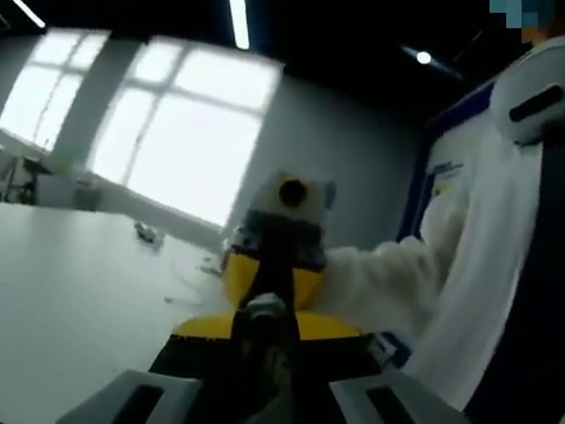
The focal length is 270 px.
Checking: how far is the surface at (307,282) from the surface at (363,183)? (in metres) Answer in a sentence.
The distance is about 2.44 m.
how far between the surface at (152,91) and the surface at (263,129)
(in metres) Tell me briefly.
About 1.27 m.
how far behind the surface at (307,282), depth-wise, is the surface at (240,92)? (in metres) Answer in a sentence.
I'd say 2.27 m.
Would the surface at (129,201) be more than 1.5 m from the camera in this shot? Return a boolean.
True
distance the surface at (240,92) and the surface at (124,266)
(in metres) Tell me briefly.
Straight line: 2.06 m.
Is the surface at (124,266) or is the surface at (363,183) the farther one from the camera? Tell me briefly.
the surface at (363,183)
